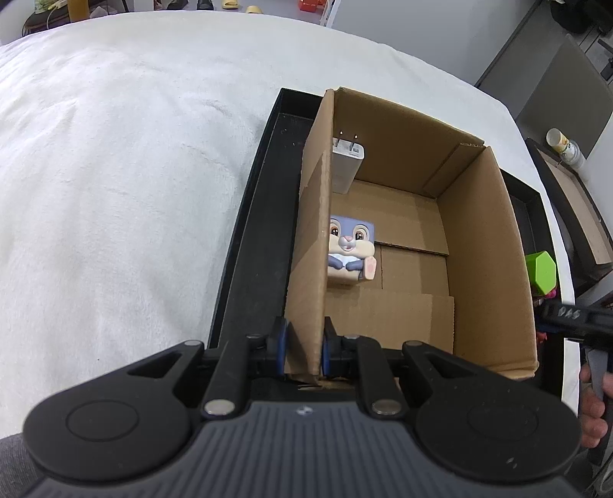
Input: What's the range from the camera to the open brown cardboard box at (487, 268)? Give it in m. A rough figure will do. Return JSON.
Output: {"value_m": 0.19}
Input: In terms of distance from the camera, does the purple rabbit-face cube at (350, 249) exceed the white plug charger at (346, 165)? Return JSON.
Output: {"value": false}
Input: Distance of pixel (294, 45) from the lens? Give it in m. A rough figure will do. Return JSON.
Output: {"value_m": 0.38}
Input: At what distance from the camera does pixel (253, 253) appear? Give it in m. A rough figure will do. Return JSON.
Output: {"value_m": 0.21}
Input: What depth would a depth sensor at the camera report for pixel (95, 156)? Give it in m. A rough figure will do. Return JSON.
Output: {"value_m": 0.22}
